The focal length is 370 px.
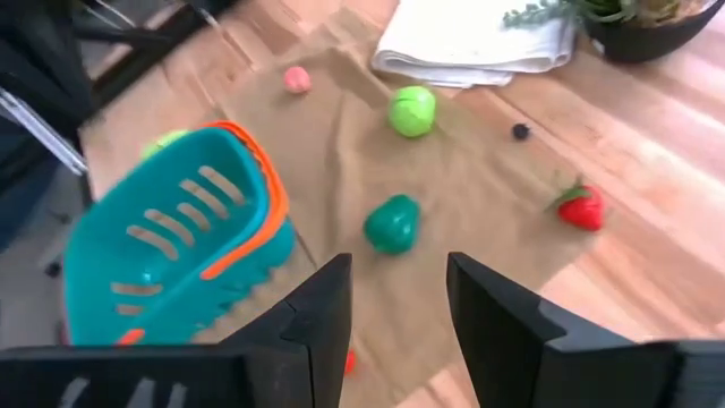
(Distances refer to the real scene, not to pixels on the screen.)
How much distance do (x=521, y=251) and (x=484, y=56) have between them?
0.208 m

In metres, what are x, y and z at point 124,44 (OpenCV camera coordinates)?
(-0.412, -0.271, 0.617)

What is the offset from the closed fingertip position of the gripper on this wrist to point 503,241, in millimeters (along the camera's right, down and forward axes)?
(108, 14, 212)

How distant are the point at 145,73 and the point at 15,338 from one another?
1.820 metres

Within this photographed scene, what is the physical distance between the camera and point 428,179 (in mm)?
371

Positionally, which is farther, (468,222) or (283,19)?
(283,19)

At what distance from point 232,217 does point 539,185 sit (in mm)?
336

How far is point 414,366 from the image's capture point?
30.4 centimetres

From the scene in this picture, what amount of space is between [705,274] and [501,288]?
0.933 ft

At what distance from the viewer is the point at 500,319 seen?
0.072 meters

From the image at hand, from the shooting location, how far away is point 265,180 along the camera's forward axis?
33.1 cm

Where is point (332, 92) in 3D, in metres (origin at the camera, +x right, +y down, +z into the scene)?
(-0.044, -0.142, 0.467)

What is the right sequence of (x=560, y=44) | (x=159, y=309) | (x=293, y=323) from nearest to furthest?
(x=293, y=323) → (x=159, y=309) → (x=560, y=44)

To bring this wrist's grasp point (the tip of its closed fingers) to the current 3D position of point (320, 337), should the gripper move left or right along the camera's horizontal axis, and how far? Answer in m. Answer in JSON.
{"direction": "left", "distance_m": 0.019}

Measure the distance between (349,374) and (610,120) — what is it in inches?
12.80

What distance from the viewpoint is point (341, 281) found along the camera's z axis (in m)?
0.085

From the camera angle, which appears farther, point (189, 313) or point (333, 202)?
point (333, 202)

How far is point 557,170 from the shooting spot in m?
0.331

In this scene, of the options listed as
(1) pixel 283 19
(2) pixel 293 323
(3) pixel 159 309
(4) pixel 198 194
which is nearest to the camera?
(2) pixel 293 323

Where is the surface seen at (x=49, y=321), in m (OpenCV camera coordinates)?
(-1.451, 0.530, 1.664)

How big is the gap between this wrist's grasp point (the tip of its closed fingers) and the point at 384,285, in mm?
239

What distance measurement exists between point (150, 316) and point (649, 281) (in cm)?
38.5

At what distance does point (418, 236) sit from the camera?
0.349 metres

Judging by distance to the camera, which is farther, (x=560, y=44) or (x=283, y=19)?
(x=283, y=19)

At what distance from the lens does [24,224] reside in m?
1.298

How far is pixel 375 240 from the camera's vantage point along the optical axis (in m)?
0.326

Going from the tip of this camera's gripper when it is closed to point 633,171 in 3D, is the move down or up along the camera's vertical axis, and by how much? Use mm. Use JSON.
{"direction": "up", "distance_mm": 47}
